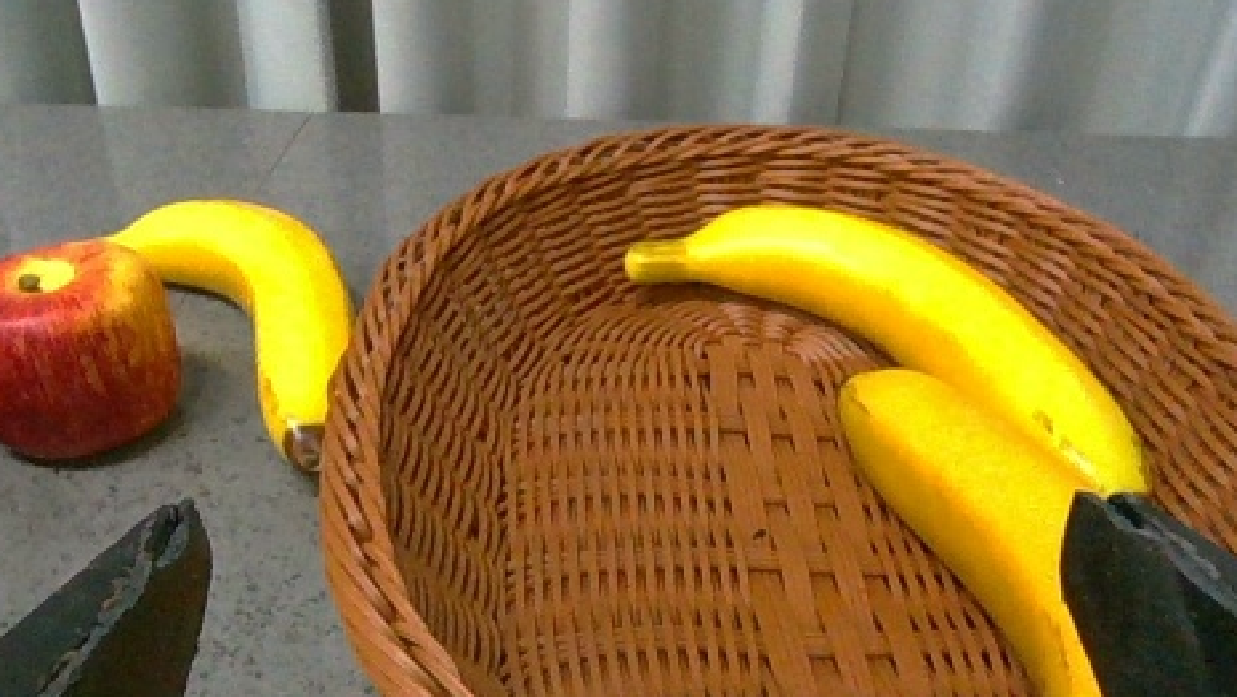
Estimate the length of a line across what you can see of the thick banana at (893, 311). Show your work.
Actual size ≈ 15.8 cm
Edges: (705, 226), (1120, 413)
Size in the image = √((1120 − 705)² + (413 − 226)²) = 455 px
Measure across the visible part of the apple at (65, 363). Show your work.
Actual size ≈ 7.3 cm
Edges: (37, 250), (88, 456)
Size in the image = √((88 − 37)² + (456 − 250)²) = 212 px
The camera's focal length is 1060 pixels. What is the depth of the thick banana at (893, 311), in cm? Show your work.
Distance from the camera = focal length × actual size ÷ size in the image = 1060 × 15.8 ÷ 455 = 36.8 cm
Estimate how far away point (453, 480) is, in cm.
30.9
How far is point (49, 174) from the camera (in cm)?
55.5
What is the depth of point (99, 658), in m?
0.078
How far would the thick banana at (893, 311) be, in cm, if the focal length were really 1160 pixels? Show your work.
Distance from the camera = focal length × actual size ÷ size in the image = 1160 × 15.8 ÷ 455 = 40.3 cm
